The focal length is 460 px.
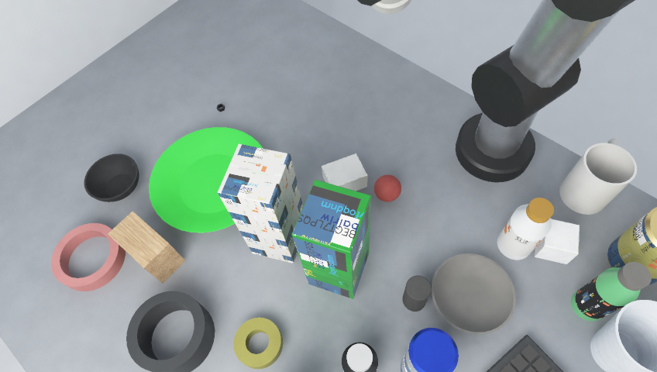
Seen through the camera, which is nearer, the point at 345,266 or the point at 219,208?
the point at 345,266

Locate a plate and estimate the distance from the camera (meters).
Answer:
[195, 179], 0.777 meters

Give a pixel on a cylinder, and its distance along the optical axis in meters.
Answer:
(416,293), 0.604 meters

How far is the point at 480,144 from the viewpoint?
0.722 metres

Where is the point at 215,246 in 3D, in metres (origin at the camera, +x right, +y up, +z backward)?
(-0.175, -0.093, -0.720)

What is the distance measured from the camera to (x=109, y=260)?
69.3 cm

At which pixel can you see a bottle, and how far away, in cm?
(610, 291), 55.1 cm

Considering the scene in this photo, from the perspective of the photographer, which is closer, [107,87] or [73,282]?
[73,282]

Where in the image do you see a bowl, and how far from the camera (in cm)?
[111, 177], 78.9 cm

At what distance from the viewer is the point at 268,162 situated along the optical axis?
55.2cm

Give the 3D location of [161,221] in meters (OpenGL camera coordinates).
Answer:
(-0.269, -0.057, -0.747)

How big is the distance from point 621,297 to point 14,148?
97.9 centimetres

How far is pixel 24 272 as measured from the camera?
0.719 m

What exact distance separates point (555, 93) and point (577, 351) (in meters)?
0.339

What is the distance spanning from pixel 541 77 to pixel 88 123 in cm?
75.9

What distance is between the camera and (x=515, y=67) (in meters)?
0.569

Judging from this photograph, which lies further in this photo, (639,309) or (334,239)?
(639,309)

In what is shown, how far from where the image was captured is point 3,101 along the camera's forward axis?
2.762 ft

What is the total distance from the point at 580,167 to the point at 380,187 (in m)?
0.284

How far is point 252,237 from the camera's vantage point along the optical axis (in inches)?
25.32

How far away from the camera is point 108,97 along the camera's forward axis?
88.4cm
